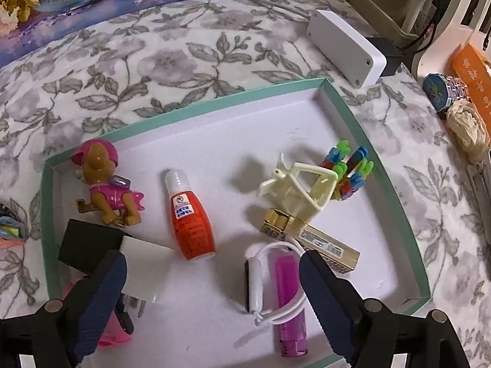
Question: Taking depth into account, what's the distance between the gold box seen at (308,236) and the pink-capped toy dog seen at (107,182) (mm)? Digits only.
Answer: 163

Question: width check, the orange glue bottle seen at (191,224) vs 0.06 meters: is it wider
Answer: No.

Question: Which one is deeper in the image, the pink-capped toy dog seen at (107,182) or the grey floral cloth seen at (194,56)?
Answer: grey floral cloth

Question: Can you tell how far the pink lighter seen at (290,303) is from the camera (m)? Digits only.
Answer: 0.162

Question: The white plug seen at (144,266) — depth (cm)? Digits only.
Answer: 17.2

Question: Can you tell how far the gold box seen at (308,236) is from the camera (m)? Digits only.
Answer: 0.177

